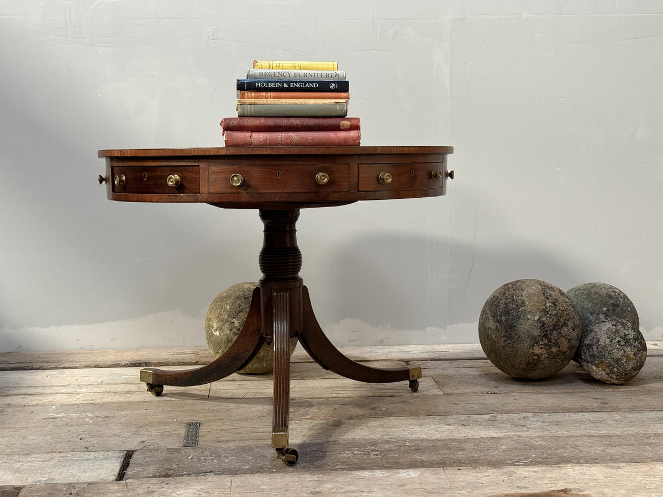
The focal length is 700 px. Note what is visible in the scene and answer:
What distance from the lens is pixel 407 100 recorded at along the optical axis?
9.84 feet

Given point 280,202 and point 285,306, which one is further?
point 285,306

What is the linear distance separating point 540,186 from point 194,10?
165cm

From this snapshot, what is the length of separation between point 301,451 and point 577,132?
6.28ft

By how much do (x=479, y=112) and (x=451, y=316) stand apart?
901 millimetres

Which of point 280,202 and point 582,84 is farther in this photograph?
point 582,84

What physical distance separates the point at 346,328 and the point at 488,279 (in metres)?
0.67

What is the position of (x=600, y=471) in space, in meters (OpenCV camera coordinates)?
(0.69, 0.57, 1.82)

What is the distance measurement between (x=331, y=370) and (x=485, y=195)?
1.19 m

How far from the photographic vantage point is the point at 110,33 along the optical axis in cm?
290

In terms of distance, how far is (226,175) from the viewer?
169 cm

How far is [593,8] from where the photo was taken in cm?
300

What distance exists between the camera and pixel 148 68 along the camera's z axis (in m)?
2.92

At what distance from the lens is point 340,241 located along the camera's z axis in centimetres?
307

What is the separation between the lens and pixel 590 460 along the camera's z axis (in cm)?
188

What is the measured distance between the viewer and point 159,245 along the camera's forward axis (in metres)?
3.03

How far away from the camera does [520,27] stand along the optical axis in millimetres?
2988

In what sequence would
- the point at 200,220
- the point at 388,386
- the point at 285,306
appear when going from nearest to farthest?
the point at 285,306 → the point at 388,386 → the point at 200,220

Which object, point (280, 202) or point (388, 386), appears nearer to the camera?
point (280, 202)

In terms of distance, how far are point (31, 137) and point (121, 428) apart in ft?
4.66

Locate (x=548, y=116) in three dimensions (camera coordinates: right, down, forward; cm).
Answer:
(94, -57, 304)

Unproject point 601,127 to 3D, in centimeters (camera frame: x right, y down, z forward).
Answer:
(117, -53, 306)

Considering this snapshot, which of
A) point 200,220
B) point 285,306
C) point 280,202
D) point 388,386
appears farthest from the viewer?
point 200,220
